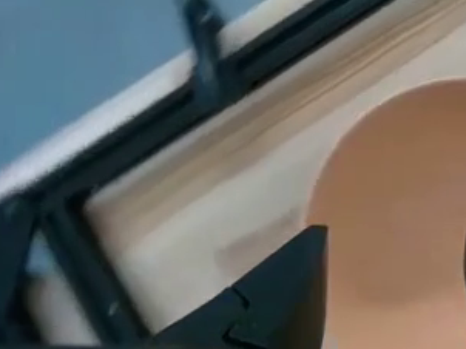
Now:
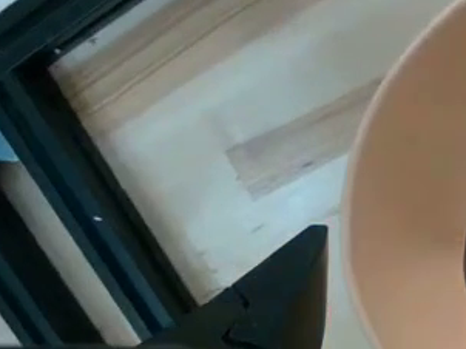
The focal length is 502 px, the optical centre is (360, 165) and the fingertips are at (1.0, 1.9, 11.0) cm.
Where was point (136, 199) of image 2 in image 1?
[142, 300]
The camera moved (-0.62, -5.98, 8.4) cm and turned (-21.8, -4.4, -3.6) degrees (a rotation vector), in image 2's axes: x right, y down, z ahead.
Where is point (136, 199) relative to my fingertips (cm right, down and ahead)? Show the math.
Same point in image 1: (142, 300)
Lens distortion: small
Without the rotation = (142, 300) rotated by (21.8, 4.4, 3.6) degrees = (189, 93)
Disparity in y = 93 − 199 = -106 px
Pixels from centre = 93 − 165 = -72 px
Depth = (focal length × move down − pixels from centre × move ahead) / disparity = (502 × (-5.98) − (-72) × 8.4) / (-106) = (-3001.96 − (-604.8)) / (-106) = -2397.16 / (-106) = 22.6 cm
Right of the camera = (x − centre x) × depth / focal length = (136 − 360) × 22.6 / 502 = -10.1 cm
Down from the camera = (y − centre y) × depth / focal length = (199 − 165) × 22.6 / 502 = 1.5 cm
From the fingertips = (right, down, depth) − fingertips = (-10.1, 1.5, 22.6) − (1.0, 1.9, 11.0) = (-11.1, -0.4, 11.6) cm
Between the fingers? no
